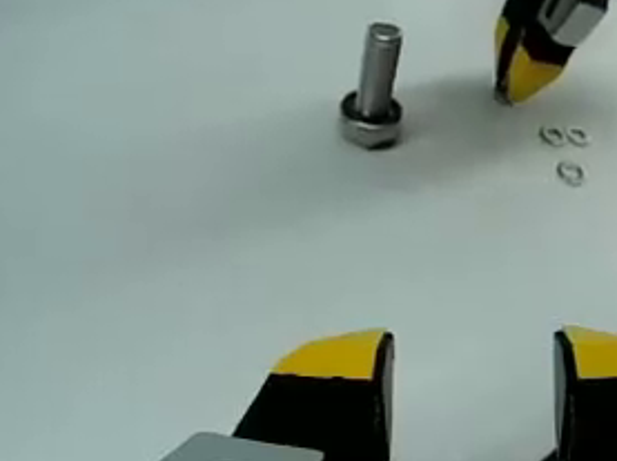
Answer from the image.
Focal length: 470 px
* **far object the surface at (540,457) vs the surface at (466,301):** The surface at (466,301)
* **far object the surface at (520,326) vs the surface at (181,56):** The surface at (181,56)
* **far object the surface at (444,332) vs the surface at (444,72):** The surface at (444,72)
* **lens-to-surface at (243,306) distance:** 20.2cm
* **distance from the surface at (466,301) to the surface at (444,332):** 2.0cm
